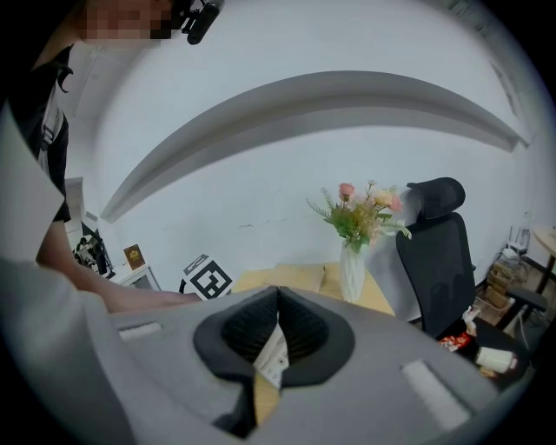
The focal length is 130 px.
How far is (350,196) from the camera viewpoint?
282mm

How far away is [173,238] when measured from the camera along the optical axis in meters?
0.776

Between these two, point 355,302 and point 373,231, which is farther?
point 355,302

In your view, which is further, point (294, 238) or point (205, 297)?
point (294, 238)

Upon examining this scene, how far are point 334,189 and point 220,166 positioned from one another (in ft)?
1.810

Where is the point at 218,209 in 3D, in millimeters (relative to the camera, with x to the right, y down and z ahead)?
(-315, -67, 648)

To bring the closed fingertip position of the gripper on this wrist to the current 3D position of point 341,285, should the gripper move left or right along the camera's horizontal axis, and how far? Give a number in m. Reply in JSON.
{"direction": "right", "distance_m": 0.203}

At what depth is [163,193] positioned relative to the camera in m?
0.706

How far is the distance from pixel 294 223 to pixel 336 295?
0.340m

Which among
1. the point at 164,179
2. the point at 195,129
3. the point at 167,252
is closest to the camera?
the point at 195,129

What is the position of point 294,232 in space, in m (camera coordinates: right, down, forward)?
(0.071, 0.050, 0.602)

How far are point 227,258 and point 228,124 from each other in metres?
0.708

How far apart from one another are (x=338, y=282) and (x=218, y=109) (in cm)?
83.3

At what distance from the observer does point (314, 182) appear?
1.747ft

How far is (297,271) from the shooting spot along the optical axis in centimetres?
52.7

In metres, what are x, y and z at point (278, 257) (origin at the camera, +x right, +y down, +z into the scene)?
(-0.002, 0.181, 0.647)

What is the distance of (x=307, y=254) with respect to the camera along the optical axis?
0.614 meters

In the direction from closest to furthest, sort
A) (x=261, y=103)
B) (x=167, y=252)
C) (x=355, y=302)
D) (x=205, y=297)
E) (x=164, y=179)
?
(x=205, y=297) < (x=355, y=302) < (x=261, y=103) < (x=164, y=179) < (x=167, y=252)

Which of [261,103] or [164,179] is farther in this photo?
[164,179]

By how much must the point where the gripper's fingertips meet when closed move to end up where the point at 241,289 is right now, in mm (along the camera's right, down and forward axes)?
(-161, 257, 439)

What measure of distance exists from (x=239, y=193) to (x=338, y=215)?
0.471 meters

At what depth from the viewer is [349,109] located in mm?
425

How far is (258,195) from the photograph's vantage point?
59.2cm

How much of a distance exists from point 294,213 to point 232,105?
1.712ft

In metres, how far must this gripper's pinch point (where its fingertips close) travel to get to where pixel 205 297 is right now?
0.148

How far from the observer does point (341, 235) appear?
302 millimetres

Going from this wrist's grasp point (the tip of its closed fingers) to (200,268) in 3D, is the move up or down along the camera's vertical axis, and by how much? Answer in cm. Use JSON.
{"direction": "down", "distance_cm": 2.5}
